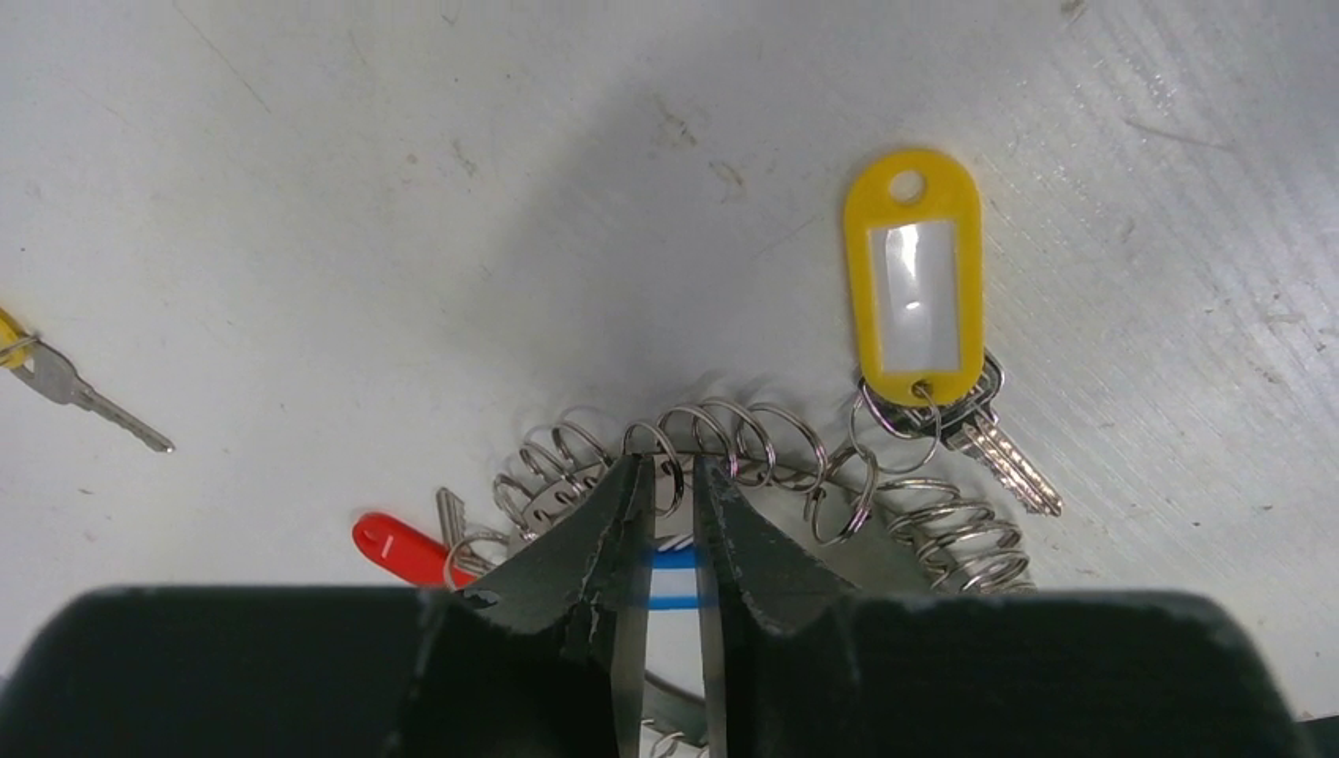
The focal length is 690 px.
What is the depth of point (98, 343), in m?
0.196
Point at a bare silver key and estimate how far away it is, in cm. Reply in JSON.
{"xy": [52, 378], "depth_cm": 21.1}
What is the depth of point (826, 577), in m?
0.082
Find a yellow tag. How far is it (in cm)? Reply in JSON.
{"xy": [913, 206], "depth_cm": 11.4}
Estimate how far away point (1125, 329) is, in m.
0.118
